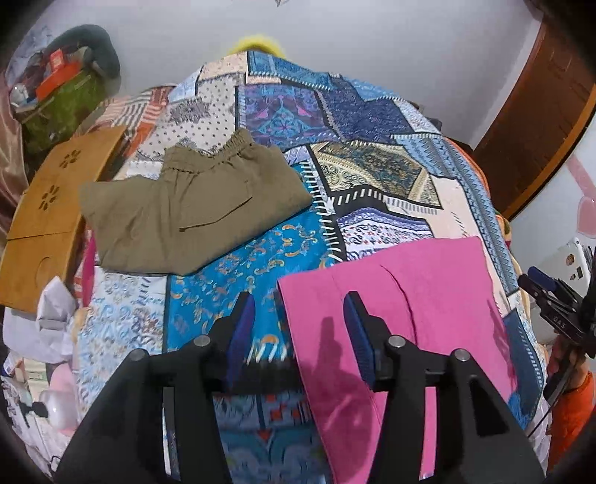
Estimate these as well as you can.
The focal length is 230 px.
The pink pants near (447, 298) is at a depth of 21.0 centimetres.
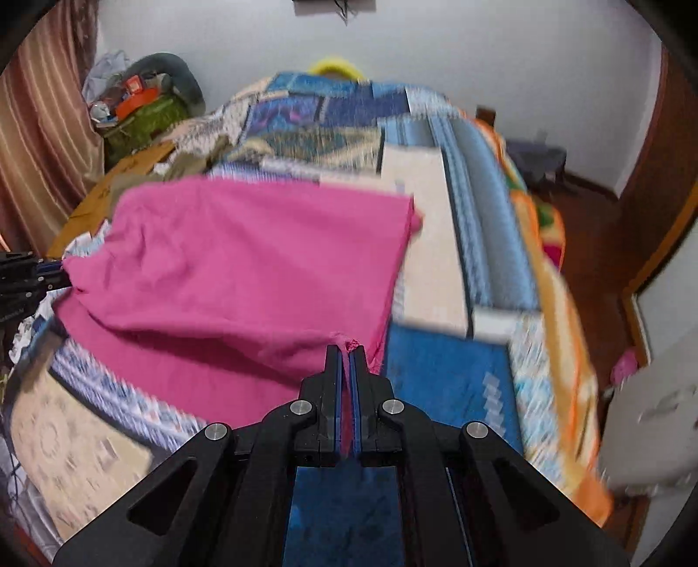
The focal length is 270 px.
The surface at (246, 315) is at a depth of 18.5 centimetres.
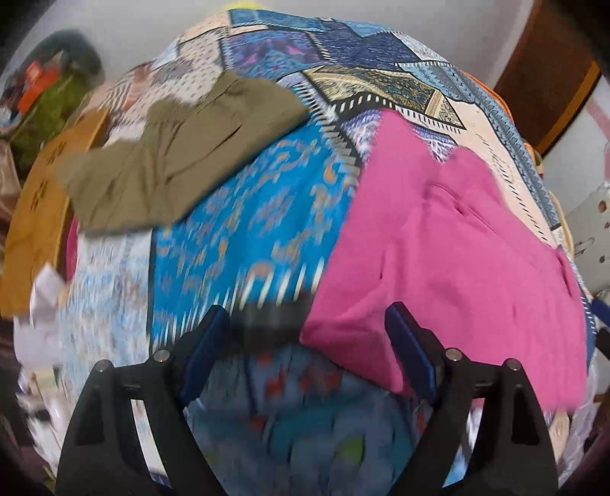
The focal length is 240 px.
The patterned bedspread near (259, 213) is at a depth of 15.2 centimetres.
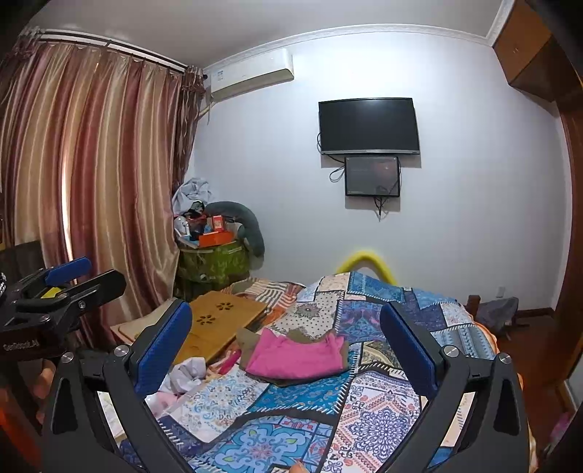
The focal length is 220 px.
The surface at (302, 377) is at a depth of 47.1 centimetres.
